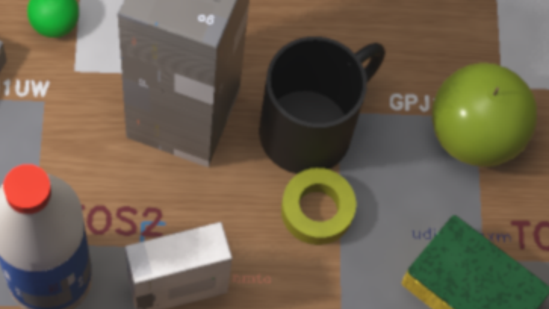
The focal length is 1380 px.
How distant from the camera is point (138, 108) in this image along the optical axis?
1041 mm

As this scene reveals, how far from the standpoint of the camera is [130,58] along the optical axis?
967 millimetres

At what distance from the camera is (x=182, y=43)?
3.012ft

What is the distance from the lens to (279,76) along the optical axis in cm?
107.7

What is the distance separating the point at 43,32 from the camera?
43.69 inches

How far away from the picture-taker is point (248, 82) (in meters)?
1.131

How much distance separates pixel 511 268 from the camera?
1.046m
